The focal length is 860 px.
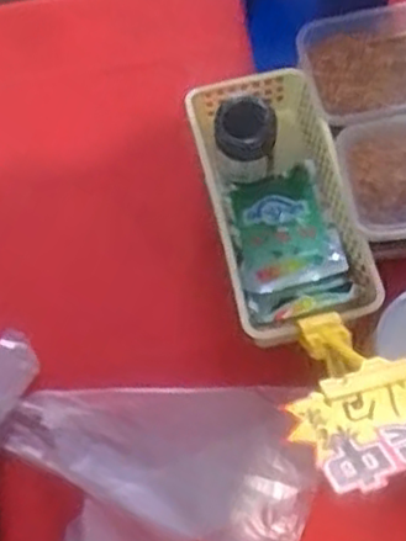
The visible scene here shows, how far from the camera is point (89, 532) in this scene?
761mm

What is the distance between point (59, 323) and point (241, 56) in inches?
14.27

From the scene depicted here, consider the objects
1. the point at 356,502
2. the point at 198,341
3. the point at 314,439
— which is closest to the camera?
the point at 314,439

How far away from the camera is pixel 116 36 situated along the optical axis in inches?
37.82

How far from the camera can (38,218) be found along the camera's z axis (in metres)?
0.87

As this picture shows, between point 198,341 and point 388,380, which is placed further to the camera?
point 198,341

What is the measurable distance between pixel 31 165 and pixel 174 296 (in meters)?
0.21

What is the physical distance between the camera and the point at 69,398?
803mm

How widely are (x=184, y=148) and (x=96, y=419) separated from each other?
29.3 centimetres

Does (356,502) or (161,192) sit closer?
(356,502)

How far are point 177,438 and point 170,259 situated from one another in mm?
176

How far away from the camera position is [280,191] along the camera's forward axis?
861 mm

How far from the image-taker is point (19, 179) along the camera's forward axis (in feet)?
2.90

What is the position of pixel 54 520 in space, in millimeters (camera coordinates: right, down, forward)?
(-130, 220, 771)

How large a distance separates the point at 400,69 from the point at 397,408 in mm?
397

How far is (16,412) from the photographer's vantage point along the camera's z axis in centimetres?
80.6

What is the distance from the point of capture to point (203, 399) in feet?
2.63

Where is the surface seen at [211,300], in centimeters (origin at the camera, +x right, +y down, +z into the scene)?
(0.9, 2.9, 83.5)

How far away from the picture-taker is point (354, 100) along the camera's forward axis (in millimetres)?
821

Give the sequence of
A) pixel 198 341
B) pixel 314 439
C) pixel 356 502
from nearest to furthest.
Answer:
pixel 314 439 < pixel 356 502 < pixel 198 341

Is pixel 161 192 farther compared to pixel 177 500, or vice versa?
pixel 161 192

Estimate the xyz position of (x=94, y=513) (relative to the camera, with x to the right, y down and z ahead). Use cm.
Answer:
(-9.5, 21.3, 76.8)

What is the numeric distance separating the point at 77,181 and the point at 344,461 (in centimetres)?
46.9
